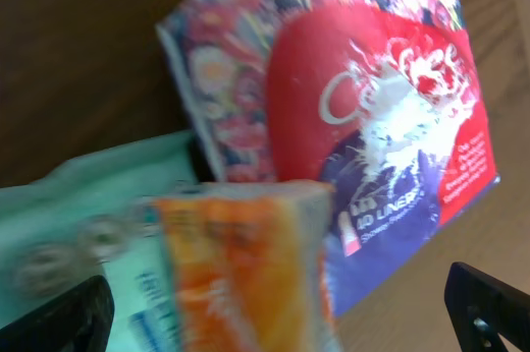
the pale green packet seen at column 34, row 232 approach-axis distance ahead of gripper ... 1.2 centimetres.
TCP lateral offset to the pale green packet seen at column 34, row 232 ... Left: 7.2 centimetres.
